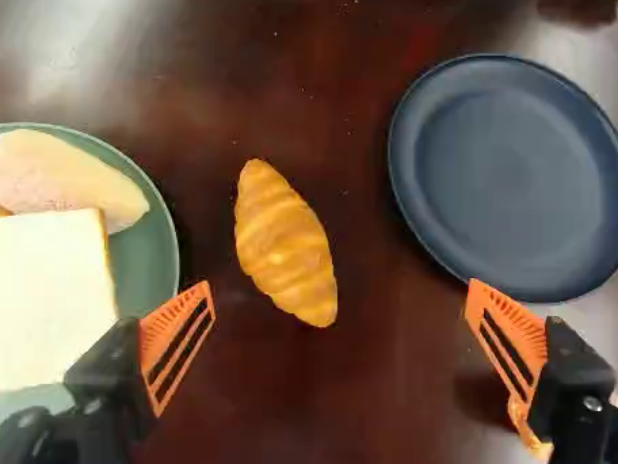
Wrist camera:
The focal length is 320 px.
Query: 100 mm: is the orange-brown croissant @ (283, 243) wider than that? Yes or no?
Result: No
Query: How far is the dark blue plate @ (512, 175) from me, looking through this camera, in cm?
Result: 32 cm
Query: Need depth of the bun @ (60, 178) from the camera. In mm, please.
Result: 208 mm
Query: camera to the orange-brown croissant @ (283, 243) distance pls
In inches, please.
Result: 9 in
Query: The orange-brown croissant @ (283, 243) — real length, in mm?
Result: 118 mm
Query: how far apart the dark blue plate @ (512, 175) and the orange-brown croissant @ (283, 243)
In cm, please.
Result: 24 cm
